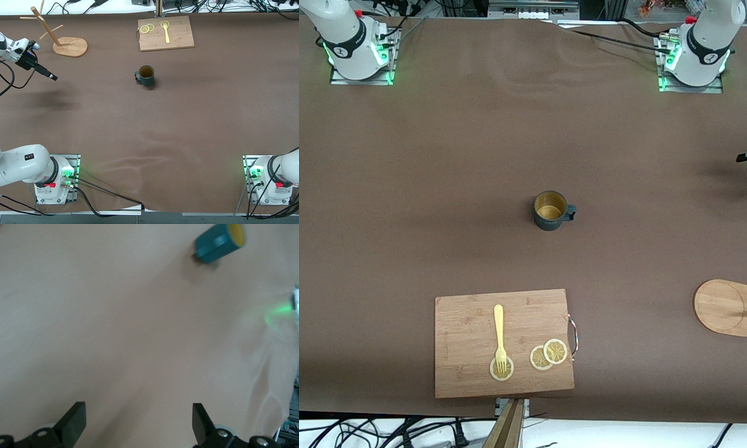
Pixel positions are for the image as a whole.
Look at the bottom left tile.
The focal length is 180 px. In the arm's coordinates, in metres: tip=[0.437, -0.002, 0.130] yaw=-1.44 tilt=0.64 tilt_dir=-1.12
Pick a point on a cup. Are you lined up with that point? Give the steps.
Cup: at (215, 244)
Spot straight below the gripper: (92, 386)
Gap right in the image ≈ 0.263 m
Gap up in the image ≈ 0.298 m
Image right, in the arm's axes = (cos(yaw), sin(yaw)) = (cos(-1.44), sin(-1.44)) = (0.130, -0.991)
Image up, in the arm's axes = (-sin(yaw), cos(yaw)) = (0.991, 0.130)
Move = gap right * image right + gap up * image up = 0.263 * (0.130, -0.991) + 0.298 * (0.991, 0.130) = (0.330, -0.222) m
Goal = tip + move = (0.437, -0.002) + (0.330, -0.222) = (0.767, -0.224) m
Distance to move = sqrt(0.330^2 + (-0.222)^2) = 0.398 m
Lined up (within 0.02 m)? 0.398 >= 0.02, so no
